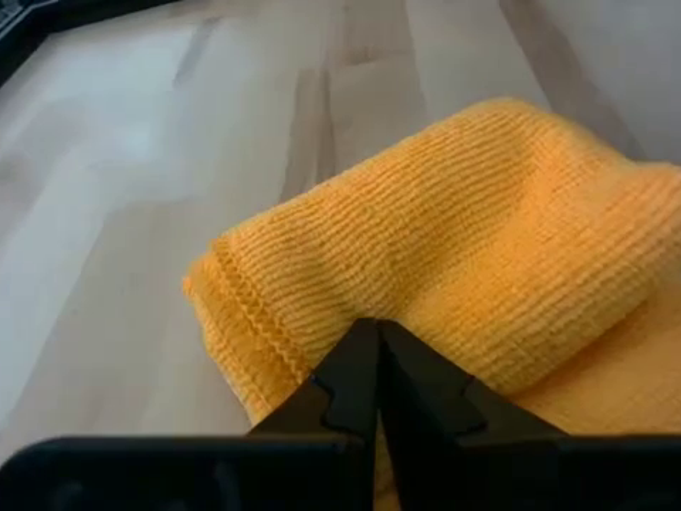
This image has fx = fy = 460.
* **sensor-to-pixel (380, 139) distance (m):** 0.175
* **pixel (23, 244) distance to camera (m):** 0.186
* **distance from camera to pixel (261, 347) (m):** 0.103
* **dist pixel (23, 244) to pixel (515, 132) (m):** 0.190
